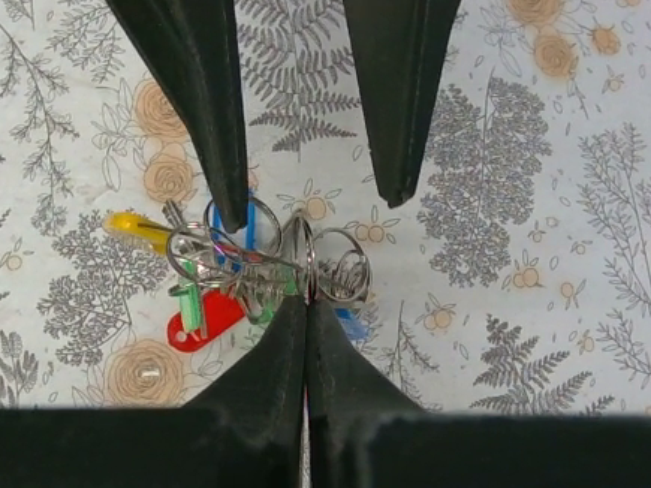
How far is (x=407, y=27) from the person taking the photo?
0.127m

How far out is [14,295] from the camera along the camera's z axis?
0.294 metres

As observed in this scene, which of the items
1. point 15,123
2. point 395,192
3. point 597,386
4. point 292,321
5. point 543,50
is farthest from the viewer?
point 543,50

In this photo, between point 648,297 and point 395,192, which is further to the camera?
point 648,297

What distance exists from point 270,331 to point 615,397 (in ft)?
0.979

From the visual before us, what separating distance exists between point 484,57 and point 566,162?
0.081 m

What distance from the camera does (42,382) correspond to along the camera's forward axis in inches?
11.47

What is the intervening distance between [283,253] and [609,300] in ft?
0.646

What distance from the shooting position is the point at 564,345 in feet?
1.125

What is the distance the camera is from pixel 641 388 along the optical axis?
348 millimetres

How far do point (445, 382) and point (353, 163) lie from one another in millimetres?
133

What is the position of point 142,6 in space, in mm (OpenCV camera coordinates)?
(-46, -60, 146)

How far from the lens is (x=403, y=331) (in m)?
0.327

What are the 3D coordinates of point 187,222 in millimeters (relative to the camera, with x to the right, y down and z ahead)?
(-74, -12, 314)

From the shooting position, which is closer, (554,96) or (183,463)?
(183,463)

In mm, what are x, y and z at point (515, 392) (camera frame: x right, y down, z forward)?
(107, 84, 334)

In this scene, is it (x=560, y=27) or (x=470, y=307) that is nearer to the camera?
(x=470, y=307)

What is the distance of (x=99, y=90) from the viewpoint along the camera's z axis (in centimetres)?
31.6

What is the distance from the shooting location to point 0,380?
0.945ft

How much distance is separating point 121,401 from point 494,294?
212 mm

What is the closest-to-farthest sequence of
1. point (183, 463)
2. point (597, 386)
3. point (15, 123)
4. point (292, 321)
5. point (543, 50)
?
point (183, 463) → point (292, 321) → point (15, 123) → point (597, 386) → point (543, 50)

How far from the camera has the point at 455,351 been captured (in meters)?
0.331

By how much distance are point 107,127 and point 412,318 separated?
19.7 centimetres
